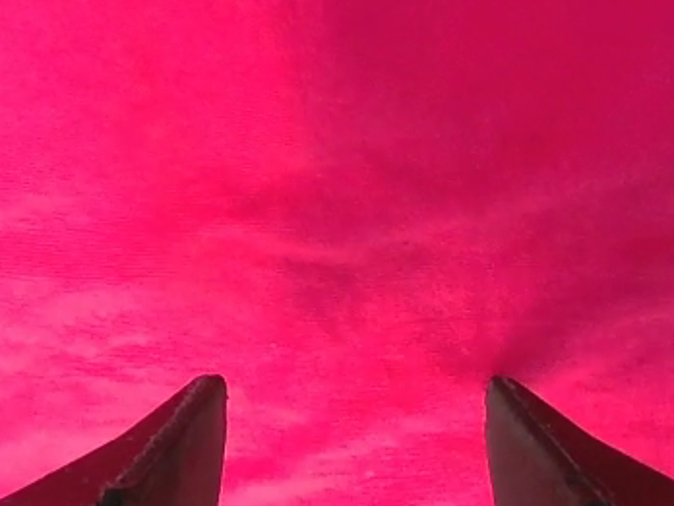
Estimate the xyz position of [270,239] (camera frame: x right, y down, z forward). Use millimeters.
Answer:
(-13, -2, 147)

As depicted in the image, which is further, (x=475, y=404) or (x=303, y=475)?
(x=303, y=475)

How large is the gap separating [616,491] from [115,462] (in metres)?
0.06

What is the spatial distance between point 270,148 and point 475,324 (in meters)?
0.05

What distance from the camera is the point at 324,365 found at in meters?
0.16

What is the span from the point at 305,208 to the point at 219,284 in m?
0.03

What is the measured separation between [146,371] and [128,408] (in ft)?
0.05

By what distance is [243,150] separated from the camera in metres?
0.14

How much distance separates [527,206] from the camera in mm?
132

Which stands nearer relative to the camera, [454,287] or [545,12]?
[545,12]

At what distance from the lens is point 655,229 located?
0.13m

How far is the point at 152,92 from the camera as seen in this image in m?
0.14

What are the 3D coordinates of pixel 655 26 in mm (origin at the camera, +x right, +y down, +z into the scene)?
(47, -34, 113)

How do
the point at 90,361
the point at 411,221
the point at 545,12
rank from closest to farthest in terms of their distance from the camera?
the point at 545,12, the point at 411,221, the point at 90,361

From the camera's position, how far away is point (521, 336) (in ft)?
0.48

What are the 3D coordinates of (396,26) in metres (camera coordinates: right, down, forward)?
(0.009, -0.035, 0.121)

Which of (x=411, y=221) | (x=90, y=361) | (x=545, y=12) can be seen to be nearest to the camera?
(x=545, y=12)

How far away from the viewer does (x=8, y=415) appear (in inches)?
7.52

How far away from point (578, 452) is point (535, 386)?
0.178ft

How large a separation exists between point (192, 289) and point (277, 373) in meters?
0.03

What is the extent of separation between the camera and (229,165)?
0.14 metres

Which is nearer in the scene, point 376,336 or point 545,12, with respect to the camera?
point 545,12

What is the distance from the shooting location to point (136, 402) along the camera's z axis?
0.588 ft
